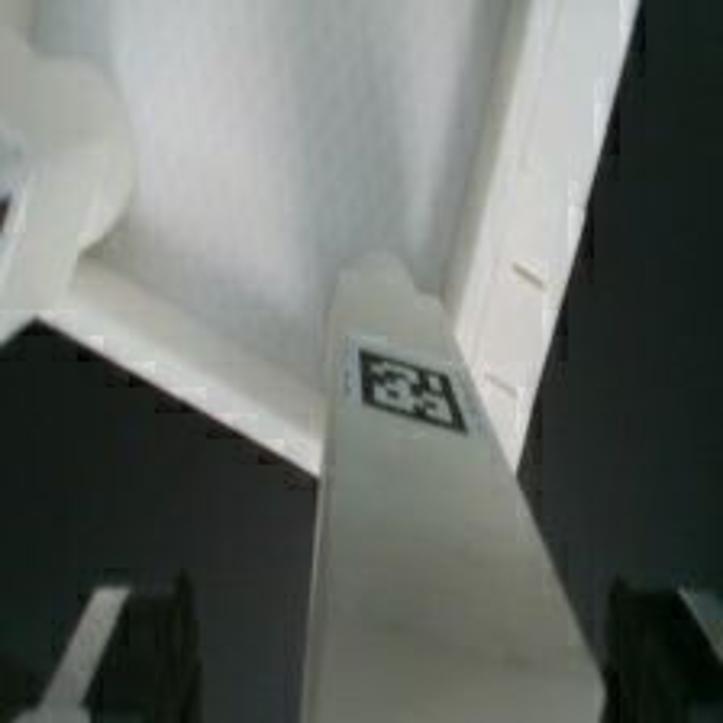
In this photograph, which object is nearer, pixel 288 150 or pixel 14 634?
pixel 288 150

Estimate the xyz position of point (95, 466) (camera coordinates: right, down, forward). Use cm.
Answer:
(-10.0, 2.3, 18.9)

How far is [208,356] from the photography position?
167 mm

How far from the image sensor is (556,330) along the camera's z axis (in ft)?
0.605

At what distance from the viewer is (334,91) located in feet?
0.551

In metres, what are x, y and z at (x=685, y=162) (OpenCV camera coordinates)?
(0.110, -0.037, 0.176)

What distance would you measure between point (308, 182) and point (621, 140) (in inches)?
4.19

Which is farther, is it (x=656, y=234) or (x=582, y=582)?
(x=582, y=582)

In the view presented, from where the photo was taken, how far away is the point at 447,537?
7.6cm

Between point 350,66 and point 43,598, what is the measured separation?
6.40 inches

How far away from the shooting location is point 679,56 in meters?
0.170

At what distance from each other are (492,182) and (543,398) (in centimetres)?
6.2

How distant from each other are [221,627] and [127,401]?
0.200 feet

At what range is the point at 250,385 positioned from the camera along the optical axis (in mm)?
164

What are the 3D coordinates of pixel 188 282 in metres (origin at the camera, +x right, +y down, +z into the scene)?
(-0.062, -0.014, 0.177)

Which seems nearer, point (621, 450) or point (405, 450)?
point (405, 450)

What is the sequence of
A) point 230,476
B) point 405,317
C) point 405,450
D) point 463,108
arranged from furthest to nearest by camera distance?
point 230,476 → point 463,108 → point 405,317 → point 405,450

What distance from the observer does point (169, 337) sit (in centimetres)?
16.5

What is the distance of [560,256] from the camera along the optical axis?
5.90 inches

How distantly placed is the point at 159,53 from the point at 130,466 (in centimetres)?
8.4

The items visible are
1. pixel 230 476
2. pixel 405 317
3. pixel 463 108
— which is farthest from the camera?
pixel 230 476

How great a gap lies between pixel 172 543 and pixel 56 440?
46mm

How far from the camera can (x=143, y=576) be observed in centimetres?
19.7
